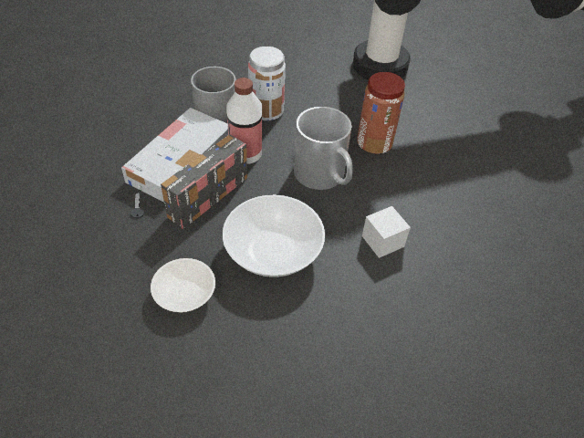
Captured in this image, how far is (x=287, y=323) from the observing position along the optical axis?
813mm

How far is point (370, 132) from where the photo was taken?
100.9 cm

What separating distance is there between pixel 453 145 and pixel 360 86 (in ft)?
0.785

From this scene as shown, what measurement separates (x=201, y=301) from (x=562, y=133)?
0.780 meters

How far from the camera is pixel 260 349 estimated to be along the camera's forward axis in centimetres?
78.4

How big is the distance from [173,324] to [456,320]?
411mm

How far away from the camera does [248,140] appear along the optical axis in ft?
3.208

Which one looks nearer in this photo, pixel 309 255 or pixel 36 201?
pixel 309 255

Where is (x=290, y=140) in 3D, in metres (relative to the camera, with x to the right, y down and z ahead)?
(-0.003, -0.149, 1.066)

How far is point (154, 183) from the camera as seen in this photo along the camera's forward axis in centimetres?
92.8

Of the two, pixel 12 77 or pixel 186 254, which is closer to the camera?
pixel 186 254

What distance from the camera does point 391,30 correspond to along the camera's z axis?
1.122 m

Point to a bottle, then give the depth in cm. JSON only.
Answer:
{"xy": [245, 118], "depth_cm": 93.8}

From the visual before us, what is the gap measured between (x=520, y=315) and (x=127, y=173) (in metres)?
0.666

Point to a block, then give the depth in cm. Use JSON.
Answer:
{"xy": [385, 231], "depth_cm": 86.7}

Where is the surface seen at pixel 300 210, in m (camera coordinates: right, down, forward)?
(0.014, -0.014, 0.906)

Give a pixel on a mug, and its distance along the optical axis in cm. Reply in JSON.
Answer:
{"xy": [213, 83], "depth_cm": 109.8}

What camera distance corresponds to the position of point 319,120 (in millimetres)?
981

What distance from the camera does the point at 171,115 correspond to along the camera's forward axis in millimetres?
1098

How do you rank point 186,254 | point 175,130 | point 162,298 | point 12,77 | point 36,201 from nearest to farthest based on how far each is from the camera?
point 162,298 → point 186,254 → point 36,201 → point 175,130 → point 12,77

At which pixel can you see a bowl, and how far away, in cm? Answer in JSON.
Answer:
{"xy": [273, 235], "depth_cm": 91.0}
